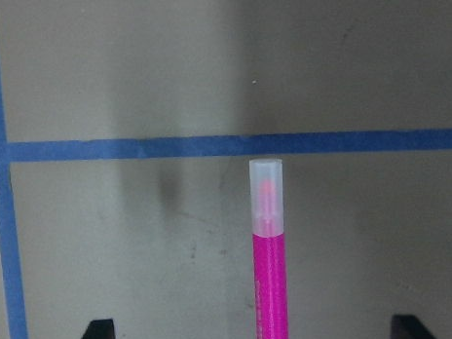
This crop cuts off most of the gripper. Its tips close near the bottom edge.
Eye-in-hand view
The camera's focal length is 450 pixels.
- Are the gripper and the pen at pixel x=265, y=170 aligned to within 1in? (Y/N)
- N
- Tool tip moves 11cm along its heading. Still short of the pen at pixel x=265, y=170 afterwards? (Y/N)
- N
